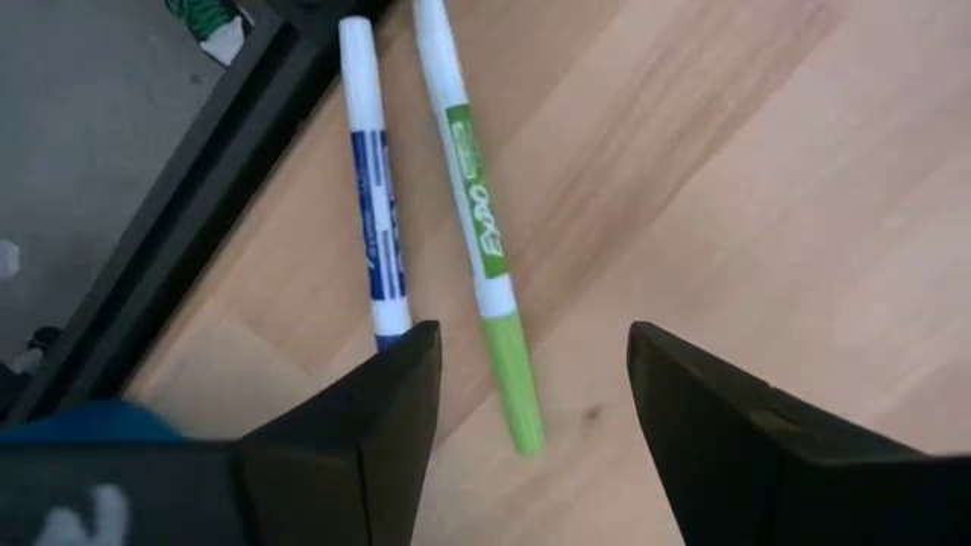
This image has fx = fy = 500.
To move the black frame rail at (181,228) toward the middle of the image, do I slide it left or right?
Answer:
Right.
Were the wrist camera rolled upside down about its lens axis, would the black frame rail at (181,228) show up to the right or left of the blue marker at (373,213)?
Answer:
Right.
